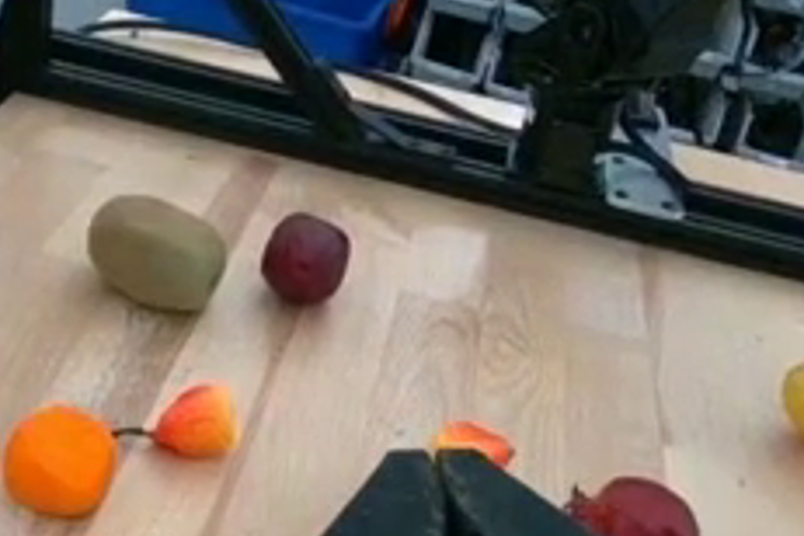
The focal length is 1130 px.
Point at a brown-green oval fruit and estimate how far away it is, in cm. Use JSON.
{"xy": [154, 245], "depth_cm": 54.8}
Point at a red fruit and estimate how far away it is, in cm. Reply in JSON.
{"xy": [635, 509], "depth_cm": 44.2}
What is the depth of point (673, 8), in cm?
63.2
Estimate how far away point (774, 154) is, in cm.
232.6
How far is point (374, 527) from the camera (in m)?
0.09
